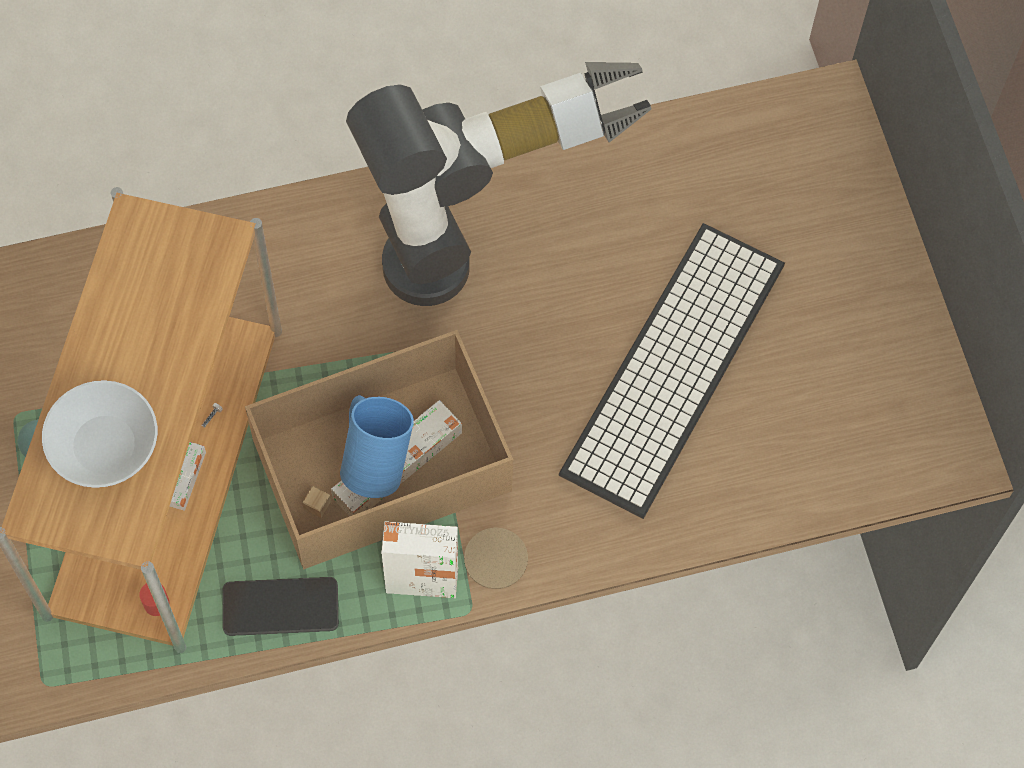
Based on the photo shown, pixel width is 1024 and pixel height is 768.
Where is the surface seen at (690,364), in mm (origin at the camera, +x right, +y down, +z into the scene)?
(247, -27, 3158)

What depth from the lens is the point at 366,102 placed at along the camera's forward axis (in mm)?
2830

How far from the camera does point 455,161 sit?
9.694 feet

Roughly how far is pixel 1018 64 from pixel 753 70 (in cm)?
105.2

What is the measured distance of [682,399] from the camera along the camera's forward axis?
123.38 inches

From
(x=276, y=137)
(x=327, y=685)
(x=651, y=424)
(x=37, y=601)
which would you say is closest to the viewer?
(x=37, y=601)

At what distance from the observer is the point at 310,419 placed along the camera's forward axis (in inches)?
122.81

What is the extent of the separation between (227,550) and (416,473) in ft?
0.899

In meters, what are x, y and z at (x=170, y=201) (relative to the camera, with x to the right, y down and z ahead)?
(-0.631, -0.337, 4.223)

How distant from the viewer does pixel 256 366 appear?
123.76 inches

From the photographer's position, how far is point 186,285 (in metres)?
2.840

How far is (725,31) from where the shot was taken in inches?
172.60

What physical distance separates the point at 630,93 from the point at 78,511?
190.2cm

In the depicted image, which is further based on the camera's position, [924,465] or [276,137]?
[276,137]

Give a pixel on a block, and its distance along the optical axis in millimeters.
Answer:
(316, 501), 3052 millimeters

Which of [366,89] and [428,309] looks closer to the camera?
[428,309]

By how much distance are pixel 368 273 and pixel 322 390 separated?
0.799ft

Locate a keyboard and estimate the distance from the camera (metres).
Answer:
[671, 371], 3.153 metres

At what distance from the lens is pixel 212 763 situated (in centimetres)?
381.4
